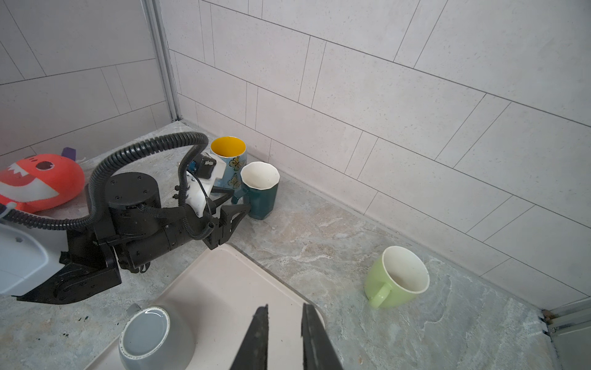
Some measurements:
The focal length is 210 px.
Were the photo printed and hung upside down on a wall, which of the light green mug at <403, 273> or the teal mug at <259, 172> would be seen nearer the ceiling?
The light green mug

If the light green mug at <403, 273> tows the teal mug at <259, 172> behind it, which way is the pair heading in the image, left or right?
Right

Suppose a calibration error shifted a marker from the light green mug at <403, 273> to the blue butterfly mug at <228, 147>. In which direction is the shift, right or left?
Left

